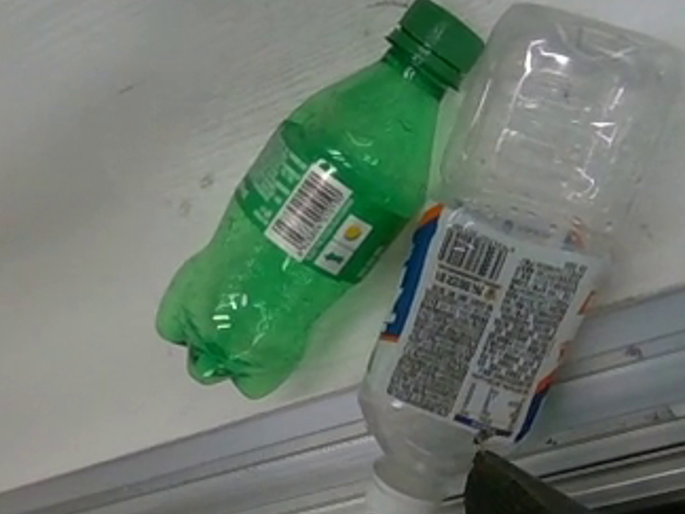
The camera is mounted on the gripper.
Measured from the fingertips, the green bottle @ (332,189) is 162 millimetres away.
